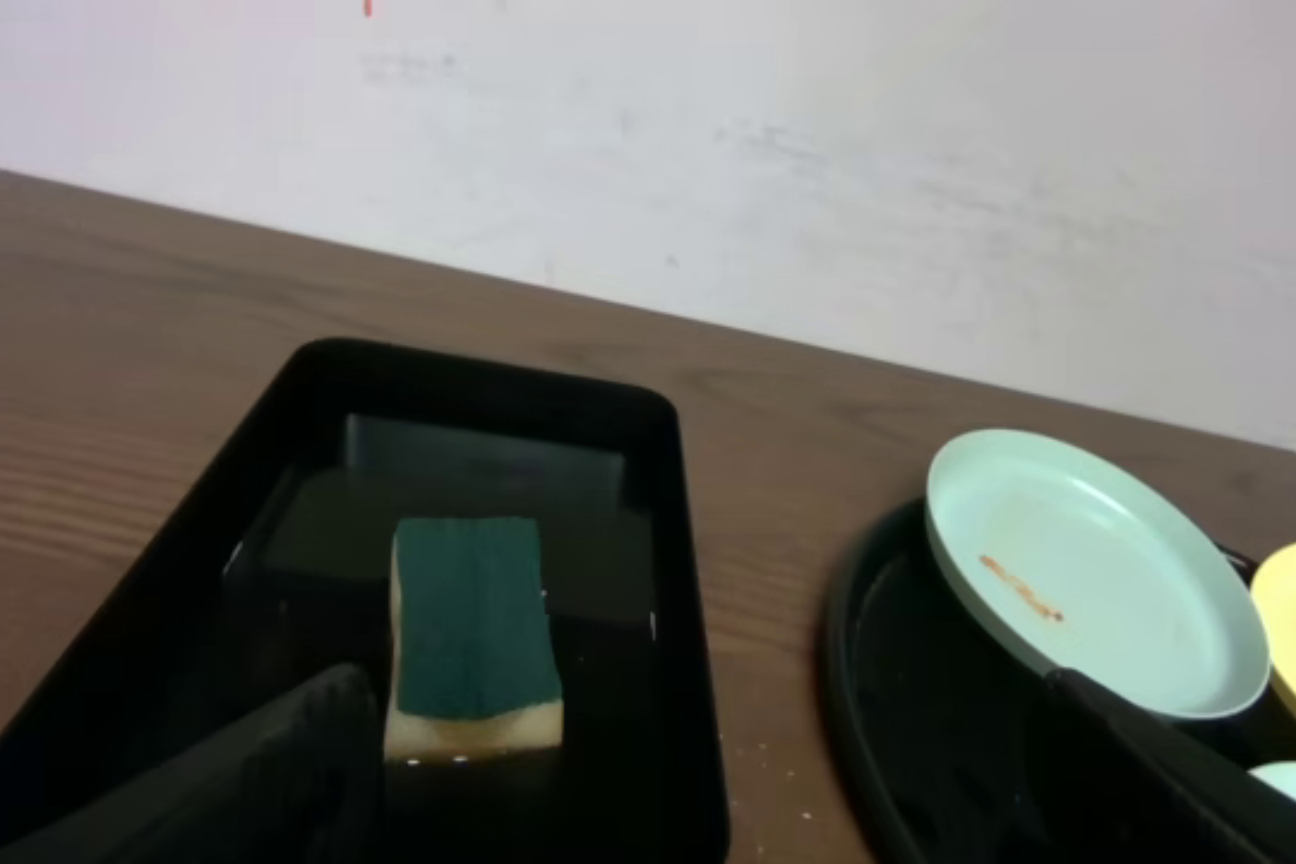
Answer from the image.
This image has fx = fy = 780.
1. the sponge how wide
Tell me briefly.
2.0 inches
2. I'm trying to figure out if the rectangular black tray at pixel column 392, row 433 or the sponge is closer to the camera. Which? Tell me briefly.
It looks like the sponge is nearer.
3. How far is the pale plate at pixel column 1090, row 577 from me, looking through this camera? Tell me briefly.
About 16.6 inches.
